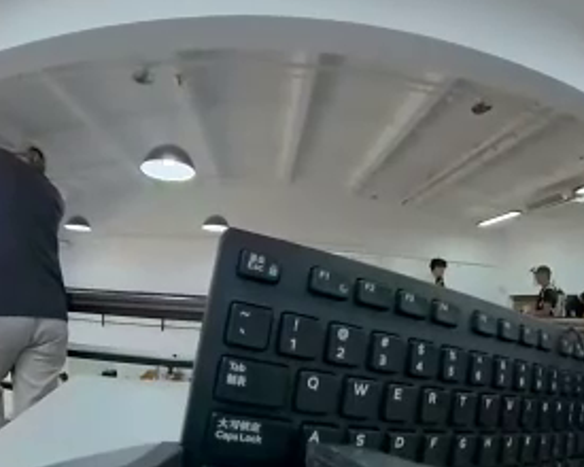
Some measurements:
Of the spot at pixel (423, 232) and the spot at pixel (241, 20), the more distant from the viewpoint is the spot at pixel (423, 232).
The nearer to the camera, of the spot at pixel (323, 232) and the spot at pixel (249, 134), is the spot at pixel (249, 134).
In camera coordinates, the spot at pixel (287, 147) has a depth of 16.0 ft.
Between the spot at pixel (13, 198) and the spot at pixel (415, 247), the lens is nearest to the spot at pixel (13, 198).
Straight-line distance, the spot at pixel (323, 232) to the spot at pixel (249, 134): 7.5 ft.
